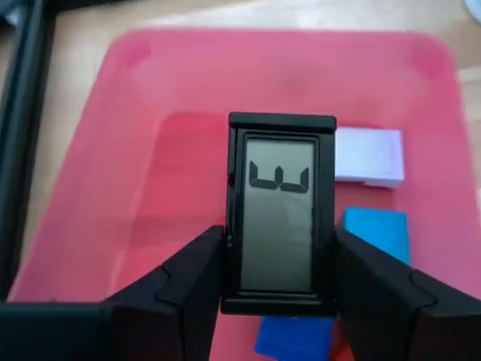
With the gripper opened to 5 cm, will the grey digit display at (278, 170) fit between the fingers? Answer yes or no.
yes
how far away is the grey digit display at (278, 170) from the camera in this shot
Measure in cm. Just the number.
10.5
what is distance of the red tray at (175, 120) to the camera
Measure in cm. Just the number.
24.6
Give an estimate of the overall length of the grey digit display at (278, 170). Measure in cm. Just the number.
4.7
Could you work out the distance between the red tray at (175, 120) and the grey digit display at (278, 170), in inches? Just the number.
6.3
